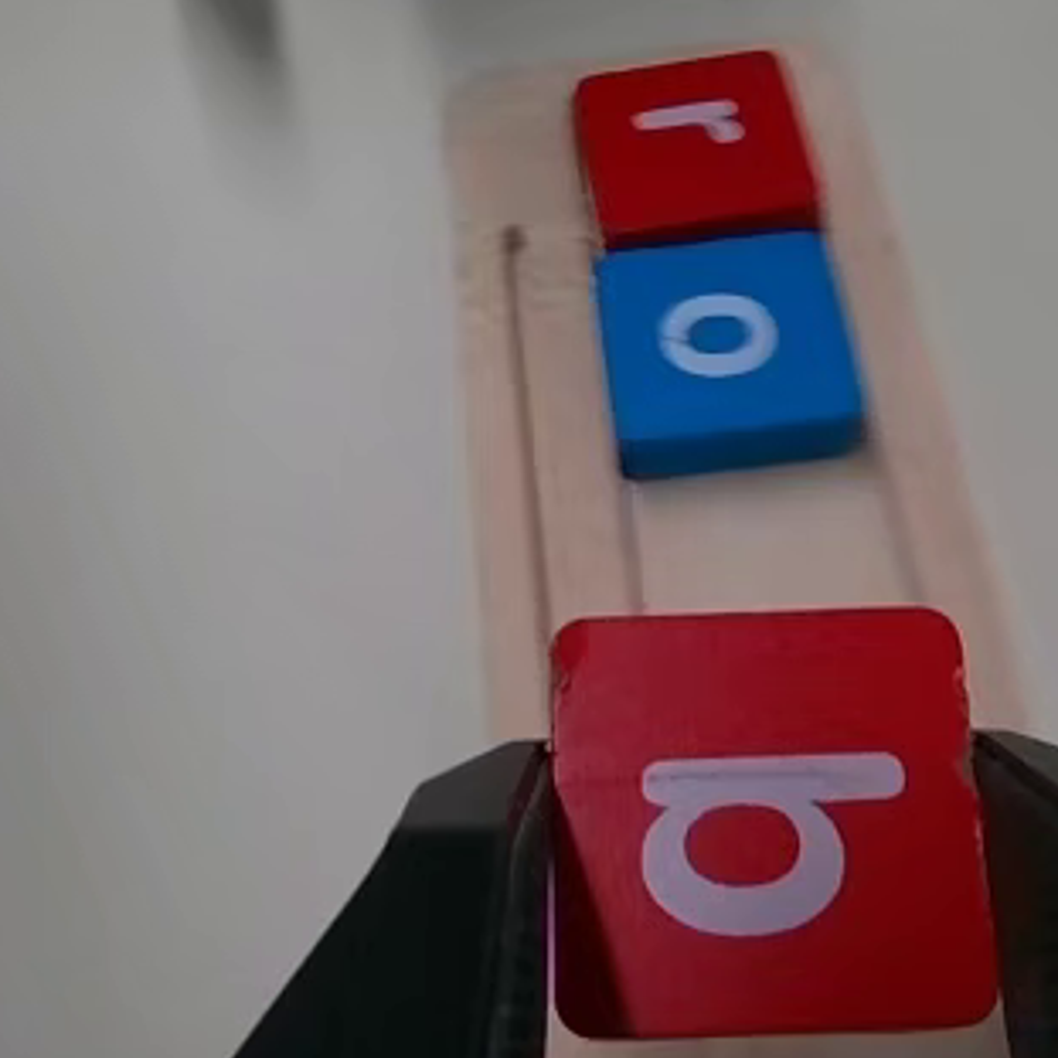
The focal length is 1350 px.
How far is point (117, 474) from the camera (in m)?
0.17
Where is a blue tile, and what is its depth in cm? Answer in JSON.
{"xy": [729, 358], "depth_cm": 15.3}
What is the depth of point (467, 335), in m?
0.16
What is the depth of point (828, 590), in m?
0.15
